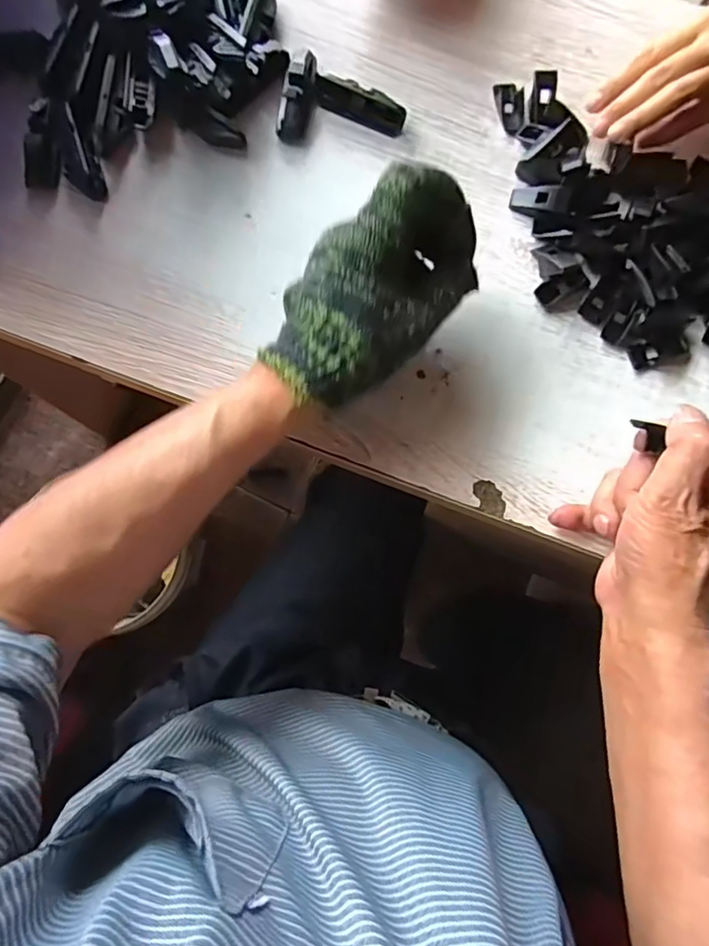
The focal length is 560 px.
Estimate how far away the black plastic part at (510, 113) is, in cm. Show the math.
Opposite edges: (507, 83), (515, 136)
Real span ≈ 4.1 cm
Apparent span = sqrt((515 - 507)^2 + (136 - 83)^2) = 54 px
Distance = focal length * real span / apparent span = 560 * 4.1 / 54 = 42.5 cm
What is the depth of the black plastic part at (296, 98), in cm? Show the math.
Opposite edges: (305, 51), (292, 145)
Real span ≈ 7.2 cm
Apparent span = sqrt((305 - 292)^2 + (145 - 51)^2) = 95 px
Distance = focal length * real span / apparent span = 560 * 7.2 / 95 = 42.4 cm
